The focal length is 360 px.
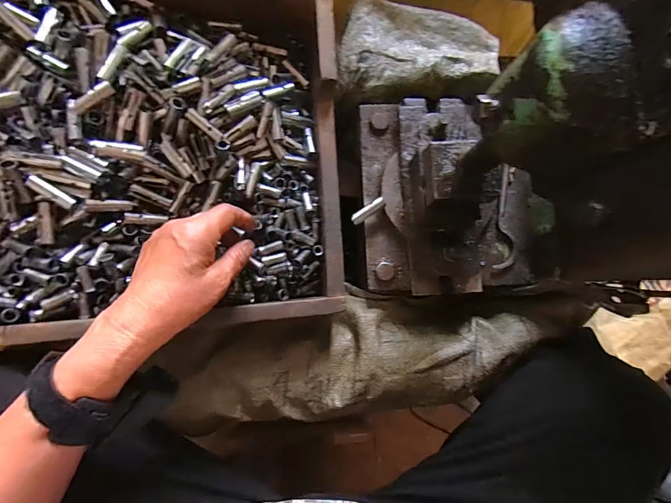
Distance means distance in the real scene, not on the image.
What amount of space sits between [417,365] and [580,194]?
25.3 cm

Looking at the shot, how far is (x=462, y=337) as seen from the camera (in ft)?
1.323

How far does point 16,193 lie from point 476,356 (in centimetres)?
46.8

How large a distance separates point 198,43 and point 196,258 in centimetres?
22.5

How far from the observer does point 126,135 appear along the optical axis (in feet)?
1.136

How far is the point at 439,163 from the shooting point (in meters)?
0.311

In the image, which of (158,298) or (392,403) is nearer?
(158,298)

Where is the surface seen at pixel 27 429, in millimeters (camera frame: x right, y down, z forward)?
(-199, 115, 232)

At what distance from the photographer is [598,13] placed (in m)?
0.160

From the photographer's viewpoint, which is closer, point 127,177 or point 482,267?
point 127,177

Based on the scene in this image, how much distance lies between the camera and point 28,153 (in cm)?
30.5

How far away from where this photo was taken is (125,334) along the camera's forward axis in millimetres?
250

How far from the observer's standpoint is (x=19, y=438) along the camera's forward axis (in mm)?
230

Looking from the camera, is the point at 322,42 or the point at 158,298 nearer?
the point at 158,298

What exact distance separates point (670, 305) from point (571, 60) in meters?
0.500

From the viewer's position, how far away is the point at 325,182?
0.370m

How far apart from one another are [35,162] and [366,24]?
362 millimetres

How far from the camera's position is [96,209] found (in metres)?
0.328

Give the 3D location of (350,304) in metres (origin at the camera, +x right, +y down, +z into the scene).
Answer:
(0.017, 0.060, 0.406)

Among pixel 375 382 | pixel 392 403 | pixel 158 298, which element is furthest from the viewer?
pixel 392 403

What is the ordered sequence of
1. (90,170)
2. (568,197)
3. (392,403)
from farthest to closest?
(392,403)
(90,170)
(568,197)

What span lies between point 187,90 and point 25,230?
0.629 feet

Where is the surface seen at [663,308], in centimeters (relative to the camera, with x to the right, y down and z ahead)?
(44.2, 7.7, 48.4)
